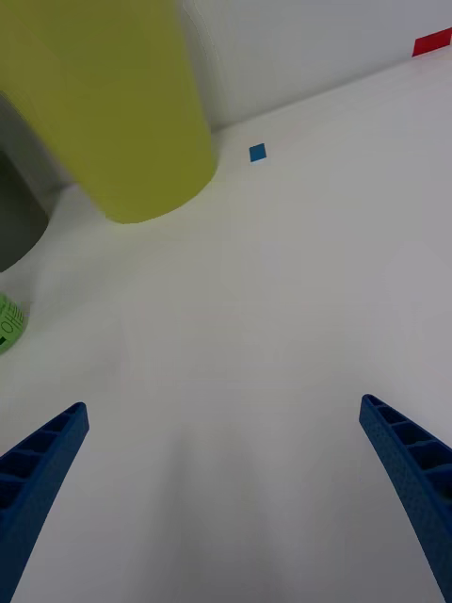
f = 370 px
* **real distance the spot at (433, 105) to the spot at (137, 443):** 427mm
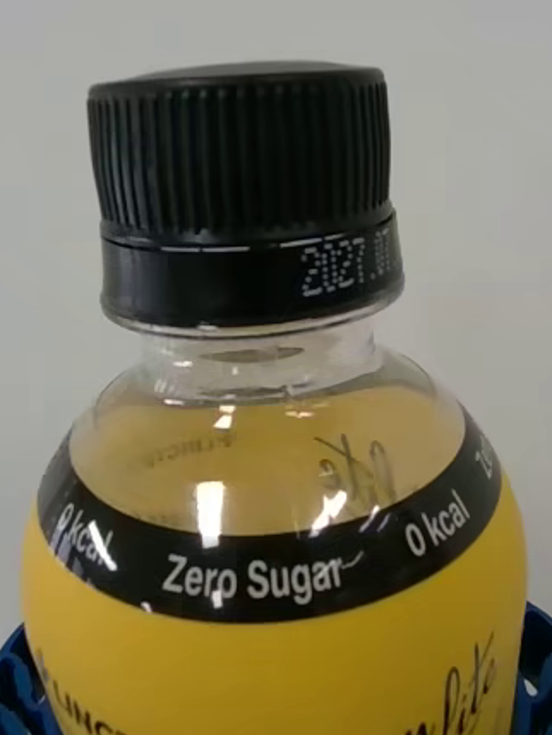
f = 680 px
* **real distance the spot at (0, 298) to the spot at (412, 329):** 186mm
